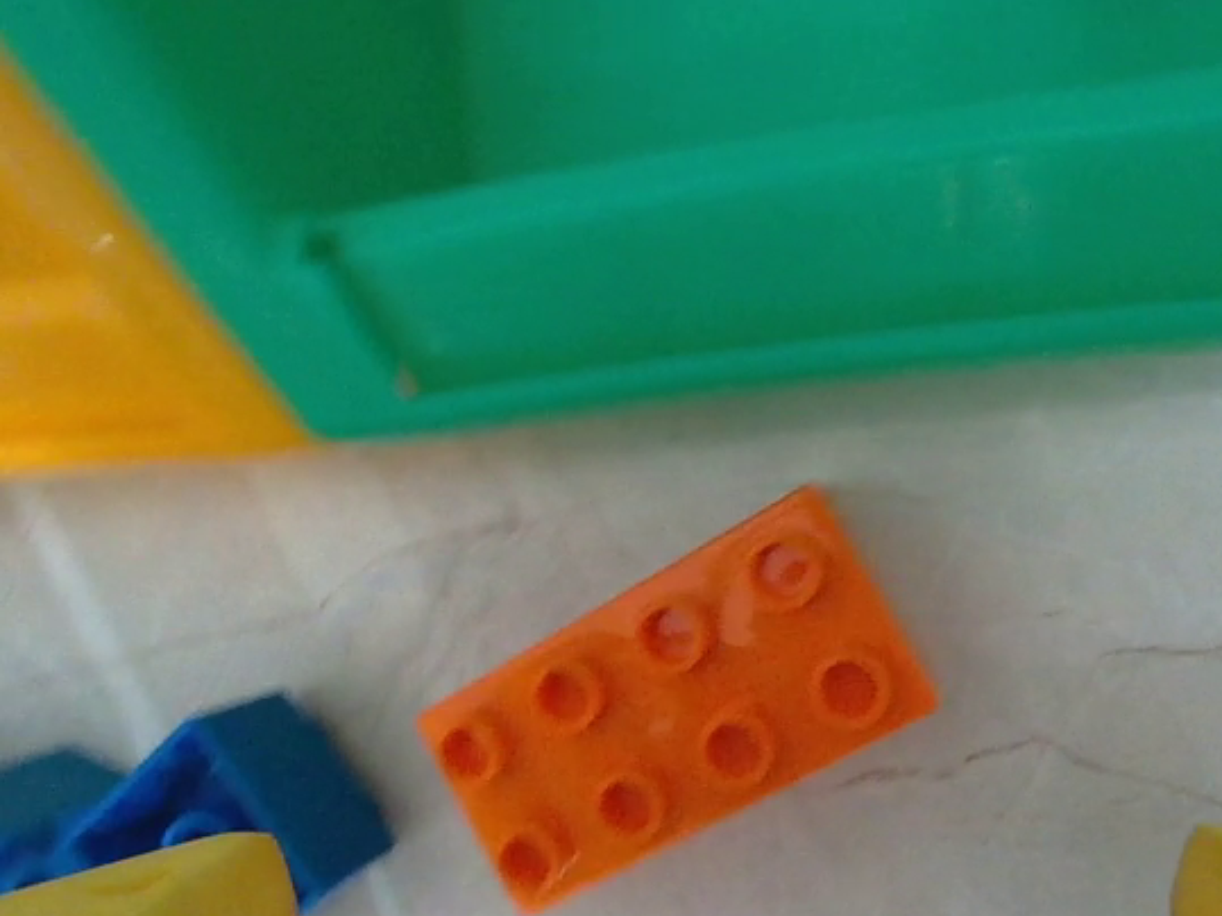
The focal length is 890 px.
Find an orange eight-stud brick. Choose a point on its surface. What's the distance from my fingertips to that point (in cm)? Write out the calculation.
Where the fingertips would meet: at (729, 876), depth ~ 9.3 cm
Orange eight-stud brick: at (681, 692), depth ~ 11.2 cm
Ahead = object depth - fingertip depth = 11.2 - 9.3 = 1.9 cm
Right of the fingertips ~ -0.6 cm
Down from the fingertips ~ -1.6 cm
Total distance = sqrt(ahead**2 + right**2 + down**2) = sqrt(1.9**2 + (-0.6)**2 + (-1.6)**2) = 2.6 cm
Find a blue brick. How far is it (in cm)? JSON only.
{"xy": [227, 787], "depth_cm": 12.6}
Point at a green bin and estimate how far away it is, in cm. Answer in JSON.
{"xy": [794, 198], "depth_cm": 8.2}
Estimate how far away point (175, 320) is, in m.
0.095
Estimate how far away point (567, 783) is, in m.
0.117
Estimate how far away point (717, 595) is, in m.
0.111
